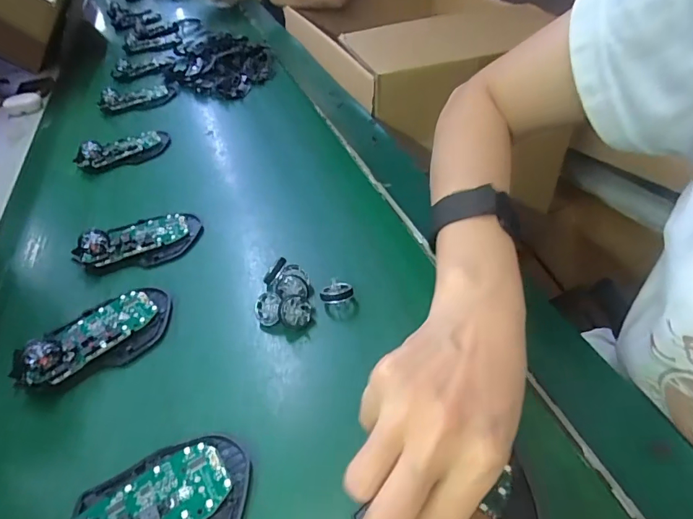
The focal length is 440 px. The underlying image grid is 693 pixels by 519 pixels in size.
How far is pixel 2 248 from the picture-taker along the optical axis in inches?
18.63

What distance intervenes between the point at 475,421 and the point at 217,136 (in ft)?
1.85

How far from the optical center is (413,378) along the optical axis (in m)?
0.20

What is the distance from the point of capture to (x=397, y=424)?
0.619ft

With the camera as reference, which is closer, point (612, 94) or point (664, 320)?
point (664, 320)

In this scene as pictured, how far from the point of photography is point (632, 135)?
0.27m

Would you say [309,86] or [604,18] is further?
[309,86]

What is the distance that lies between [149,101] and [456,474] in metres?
0.76

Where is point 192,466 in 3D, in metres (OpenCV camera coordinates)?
(-0.093, 0.125, 0.265)

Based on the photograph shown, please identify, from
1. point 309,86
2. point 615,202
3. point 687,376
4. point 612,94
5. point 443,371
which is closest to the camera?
point 443,371

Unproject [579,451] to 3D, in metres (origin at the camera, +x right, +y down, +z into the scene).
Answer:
(0.139, 0.114, 0.261)

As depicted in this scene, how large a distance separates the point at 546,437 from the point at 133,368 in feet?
1.04

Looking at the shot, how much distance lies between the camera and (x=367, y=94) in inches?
25.56

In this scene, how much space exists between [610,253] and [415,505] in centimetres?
102.6

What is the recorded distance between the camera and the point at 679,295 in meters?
0.22

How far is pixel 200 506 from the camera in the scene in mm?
248

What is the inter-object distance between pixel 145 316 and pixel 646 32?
1.275ft

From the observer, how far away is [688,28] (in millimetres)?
223

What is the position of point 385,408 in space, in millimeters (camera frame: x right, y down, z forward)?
(17, 66, 195)

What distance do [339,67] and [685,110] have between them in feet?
1.92

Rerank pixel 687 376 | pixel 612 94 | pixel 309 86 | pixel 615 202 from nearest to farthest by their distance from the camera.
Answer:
1. pixel 687 376
2. pixel 612 94
3. pixel 309 86
4. pixel 615 202

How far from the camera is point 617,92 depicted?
0.26 meters

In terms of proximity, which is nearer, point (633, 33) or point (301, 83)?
point (633, 33)
